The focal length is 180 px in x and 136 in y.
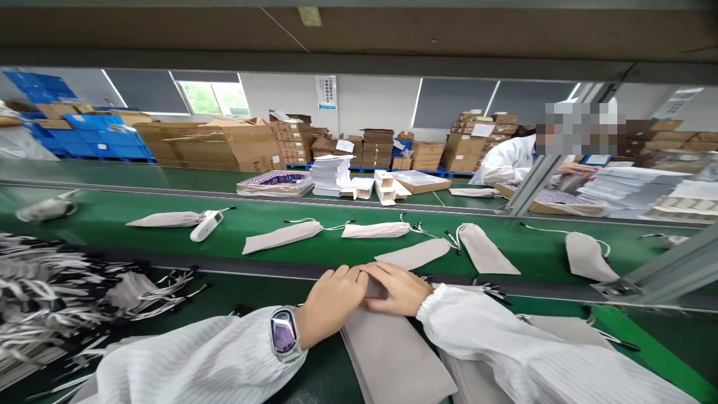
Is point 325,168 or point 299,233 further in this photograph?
point 325,168

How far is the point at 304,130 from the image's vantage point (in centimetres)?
325.5

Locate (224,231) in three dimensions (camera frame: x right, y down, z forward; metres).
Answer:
(-0.370, 0.110, 0.522)

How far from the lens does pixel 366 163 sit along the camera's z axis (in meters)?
3.283

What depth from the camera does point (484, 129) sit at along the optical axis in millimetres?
2715

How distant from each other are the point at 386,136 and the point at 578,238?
293.8cm

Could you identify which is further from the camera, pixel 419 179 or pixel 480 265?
pixel 419 179

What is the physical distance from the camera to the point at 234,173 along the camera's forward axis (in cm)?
110.6

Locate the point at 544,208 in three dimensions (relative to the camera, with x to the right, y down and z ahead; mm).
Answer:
(641, 32, 600)

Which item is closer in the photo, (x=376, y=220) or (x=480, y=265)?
(x=480, y=265)

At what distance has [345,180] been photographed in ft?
2.481

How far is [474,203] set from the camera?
2.504ft

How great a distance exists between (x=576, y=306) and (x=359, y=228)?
1.415 feet

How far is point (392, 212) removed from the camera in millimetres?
597

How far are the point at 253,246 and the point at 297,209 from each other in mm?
227

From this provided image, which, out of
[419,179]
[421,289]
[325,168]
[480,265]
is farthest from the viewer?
[419,179]

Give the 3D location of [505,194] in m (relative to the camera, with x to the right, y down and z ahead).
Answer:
(0.639, -0.045, 0.771)

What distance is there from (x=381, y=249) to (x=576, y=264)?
431 mm

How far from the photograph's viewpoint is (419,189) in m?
0.757

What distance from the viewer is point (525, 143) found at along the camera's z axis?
84.6cm

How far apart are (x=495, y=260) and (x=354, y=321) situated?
32.7 centimetres

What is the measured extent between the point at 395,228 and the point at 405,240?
64 mm

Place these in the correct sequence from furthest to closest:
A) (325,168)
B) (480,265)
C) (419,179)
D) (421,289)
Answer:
(419,179) > (325,168) > (480,265) > (421,289)
